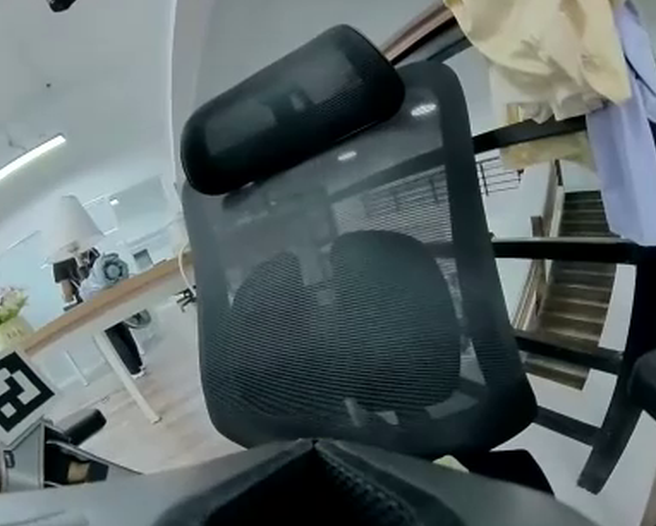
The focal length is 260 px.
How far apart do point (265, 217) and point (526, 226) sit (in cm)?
382.5

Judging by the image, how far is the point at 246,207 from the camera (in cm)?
41.1

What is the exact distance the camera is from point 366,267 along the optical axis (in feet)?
1.03

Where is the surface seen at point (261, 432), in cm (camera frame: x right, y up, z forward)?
(-9.9, -25.0, 32.6)

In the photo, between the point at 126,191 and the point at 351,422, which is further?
the point at 126,191

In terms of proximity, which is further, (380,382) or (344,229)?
(344,229)

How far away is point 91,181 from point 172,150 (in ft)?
5.58

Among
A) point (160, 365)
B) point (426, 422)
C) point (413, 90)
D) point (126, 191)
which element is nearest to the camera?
point (426, 422)

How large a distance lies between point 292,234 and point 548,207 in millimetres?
4087

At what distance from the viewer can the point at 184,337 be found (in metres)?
2.67

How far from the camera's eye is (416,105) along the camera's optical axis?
0.33m

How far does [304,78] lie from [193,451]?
54.55 inches

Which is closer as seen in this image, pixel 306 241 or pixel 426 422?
pixel 426 422

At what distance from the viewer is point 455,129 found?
0.30m

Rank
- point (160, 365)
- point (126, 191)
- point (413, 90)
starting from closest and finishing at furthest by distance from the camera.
1. point (413, 90)
2. point (160, 365)
3. point (126, 191)

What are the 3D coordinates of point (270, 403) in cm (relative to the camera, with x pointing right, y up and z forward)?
(-8.2, -19.6, 32.4)

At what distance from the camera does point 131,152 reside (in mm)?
3325

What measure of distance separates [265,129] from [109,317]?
1.575 feet

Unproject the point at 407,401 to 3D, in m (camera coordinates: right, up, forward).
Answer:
(0.095, -0.157, 0.265)

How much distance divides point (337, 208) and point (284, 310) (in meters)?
0.15

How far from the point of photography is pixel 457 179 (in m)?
0.29

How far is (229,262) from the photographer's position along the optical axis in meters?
0.40

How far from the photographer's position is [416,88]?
0.34 meters
